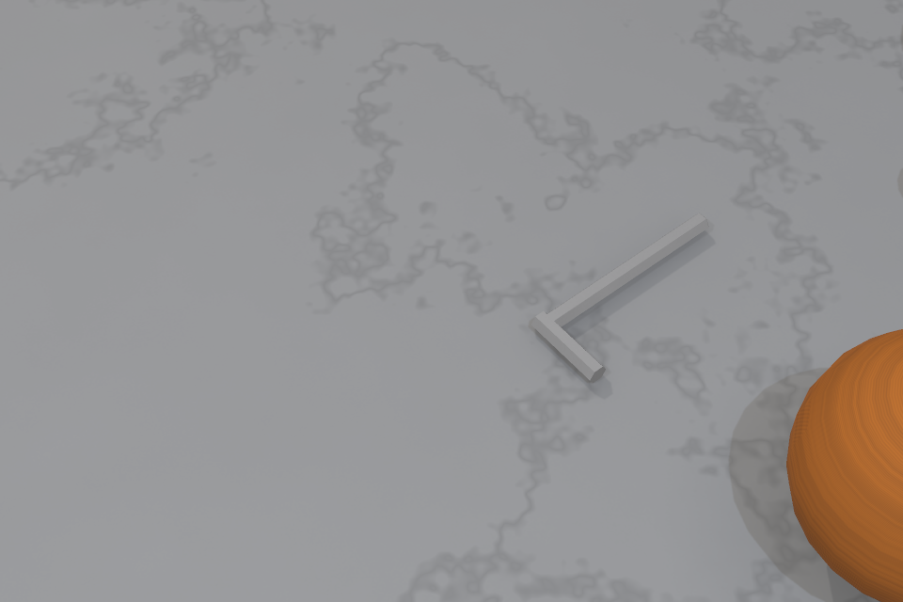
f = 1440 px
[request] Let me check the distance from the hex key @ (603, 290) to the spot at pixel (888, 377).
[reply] 11.6 centimetres.
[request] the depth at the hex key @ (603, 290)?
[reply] 46.0 centimetres.
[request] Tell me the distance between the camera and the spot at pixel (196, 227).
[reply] 48.4 centimetres.
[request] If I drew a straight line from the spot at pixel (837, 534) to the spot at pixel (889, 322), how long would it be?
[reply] 11.4 centimetres.
